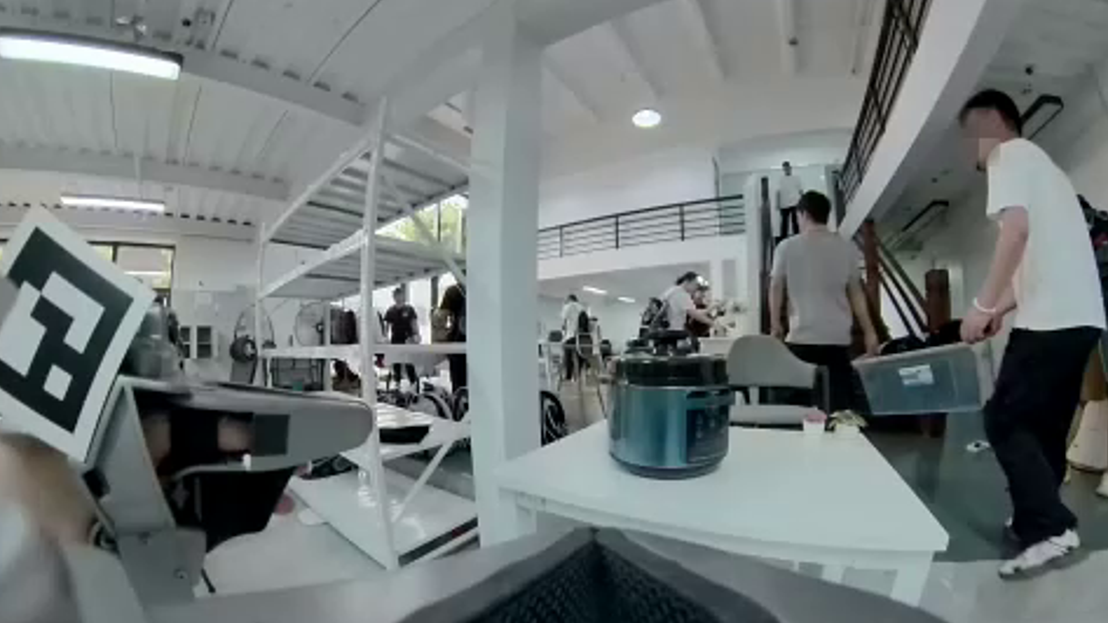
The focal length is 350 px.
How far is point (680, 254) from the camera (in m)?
6.427
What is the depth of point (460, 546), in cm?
152.5
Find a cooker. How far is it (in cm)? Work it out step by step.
Position in the image: (664, 411)
Endpoints: (663, 476), (675, 352)
Apparent size = √((675 - 663)² + (476 - 352)²) = 125 px
Real size ≈ 22.6 cm
Depth = focal length · real size / apparent size = 350 · 22.6 / 125 = 63.3 cm
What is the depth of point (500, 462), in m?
1.424
